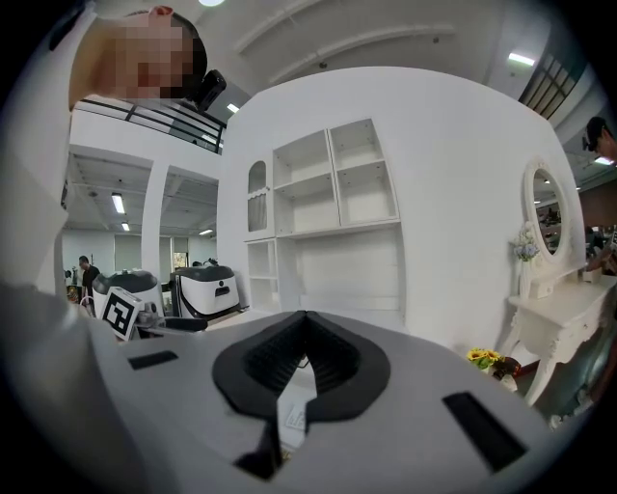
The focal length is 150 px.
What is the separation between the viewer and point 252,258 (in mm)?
1020

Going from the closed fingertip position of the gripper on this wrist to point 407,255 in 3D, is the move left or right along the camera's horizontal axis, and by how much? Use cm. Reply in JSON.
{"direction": "right", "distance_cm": 46.2}

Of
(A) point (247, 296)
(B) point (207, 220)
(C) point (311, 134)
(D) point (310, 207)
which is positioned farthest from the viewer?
(B) point (207, 220)

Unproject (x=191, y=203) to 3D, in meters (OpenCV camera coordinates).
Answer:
(-2.690, -0.895, 2.776)

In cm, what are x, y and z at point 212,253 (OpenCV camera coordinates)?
(-464.2, 56.1, 634.4)

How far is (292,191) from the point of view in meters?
0.967

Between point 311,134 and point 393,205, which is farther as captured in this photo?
point 311,134

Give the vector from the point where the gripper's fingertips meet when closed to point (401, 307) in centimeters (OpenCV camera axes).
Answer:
(52.7, 31.1, 57.8)

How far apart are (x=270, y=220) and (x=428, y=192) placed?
983 mm

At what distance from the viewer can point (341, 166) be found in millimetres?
930

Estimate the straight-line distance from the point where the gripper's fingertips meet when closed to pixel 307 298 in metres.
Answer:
1.012

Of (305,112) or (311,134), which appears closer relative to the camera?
(311,134)

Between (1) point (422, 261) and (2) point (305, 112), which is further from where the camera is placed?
(2) point (305, 112)

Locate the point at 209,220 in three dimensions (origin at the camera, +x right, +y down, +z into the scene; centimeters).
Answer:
(-337.0, -73.3, 442.0)

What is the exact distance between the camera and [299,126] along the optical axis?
114.6cm

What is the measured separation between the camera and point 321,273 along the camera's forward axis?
1.033m

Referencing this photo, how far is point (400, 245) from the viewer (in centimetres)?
68.1

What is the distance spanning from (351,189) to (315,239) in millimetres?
433

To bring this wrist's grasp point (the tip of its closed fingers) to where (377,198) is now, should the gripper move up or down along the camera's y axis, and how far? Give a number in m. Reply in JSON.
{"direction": "up", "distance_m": 0.328}

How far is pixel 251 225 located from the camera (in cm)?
97.4

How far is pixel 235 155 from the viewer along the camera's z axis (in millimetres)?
1676

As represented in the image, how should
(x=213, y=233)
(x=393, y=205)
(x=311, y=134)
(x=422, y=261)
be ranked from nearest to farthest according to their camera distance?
(x=393, y=205)
(x=422, y=261)
(x=311, y=134)
(x=213, y=233)

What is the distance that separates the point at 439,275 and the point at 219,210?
236.6 centimetres

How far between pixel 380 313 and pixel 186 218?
5365 mm

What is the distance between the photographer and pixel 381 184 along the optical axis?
832 mm

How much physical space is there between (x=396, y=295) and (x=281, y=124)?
1827 millimetres

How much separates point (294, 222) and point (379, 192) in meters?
0.638
